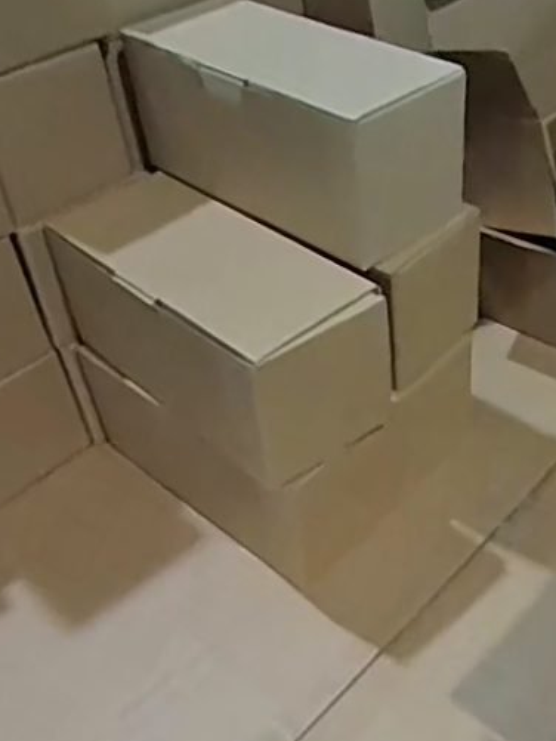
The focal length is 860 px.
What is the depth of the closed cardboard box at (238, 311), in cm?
56.6
